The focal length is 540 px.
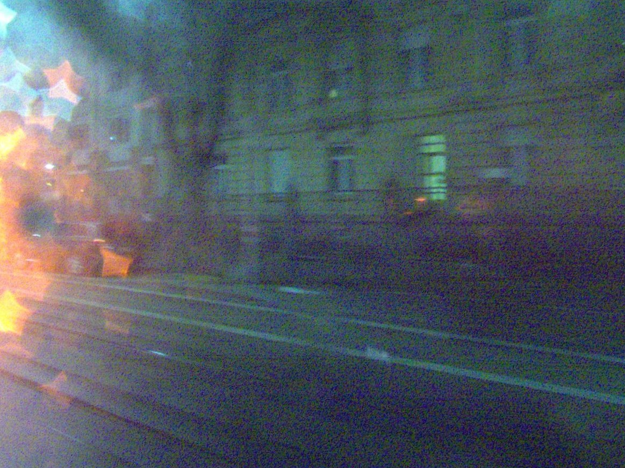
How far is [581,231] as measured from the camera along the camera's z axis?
14.1 m

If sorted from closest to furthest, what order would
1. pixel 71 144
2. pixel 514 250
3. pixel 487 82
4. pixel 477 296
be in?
1. pixel 477 296
2. pixel 514 250
3. pixel 487 82
4. pixel 71 144

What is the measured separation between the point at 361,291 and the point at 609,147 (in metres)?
10.2

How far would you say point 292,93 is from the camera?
72.9 feet

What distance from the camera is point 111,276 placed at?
13.0 meters

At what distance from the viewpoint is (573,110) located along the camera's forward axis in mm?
17027

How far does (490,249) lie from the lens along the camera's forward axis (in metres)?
12.9

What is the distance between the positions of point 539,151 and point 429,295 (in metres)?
9.67

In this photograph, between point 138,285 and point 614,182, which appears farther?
point 614,182

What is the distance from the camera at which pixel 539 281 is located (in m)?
11.5

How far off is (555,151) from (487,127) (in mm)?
2085

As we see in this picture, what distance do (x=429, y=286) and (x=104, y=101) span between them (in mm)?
24243

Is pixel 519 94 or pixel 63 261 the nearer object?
pixel 63 261

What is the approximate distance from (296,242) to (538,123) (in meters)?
8.44

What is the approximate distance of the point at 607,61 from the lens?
54.0 ft

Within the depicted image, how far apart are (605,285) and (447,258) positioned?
10.5 feet

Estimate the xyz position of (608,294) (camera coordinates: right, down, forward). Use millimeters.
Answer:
(4894, 965, 10087)

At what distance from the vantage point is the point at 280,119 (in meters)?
22.7

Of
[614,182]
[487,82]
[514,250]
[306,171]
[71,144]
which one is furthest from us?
[71,144]

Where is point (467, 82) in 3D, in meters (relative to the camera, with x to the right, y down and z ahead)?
(5.02, -4.89, 18.57)

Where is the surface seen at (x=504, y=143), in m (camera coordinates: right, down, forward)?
(6.03, -2.86, 18.26)

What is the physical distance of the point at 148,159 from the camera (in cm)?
2723

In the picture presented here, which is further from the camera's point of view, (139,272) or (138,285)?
(139,272)
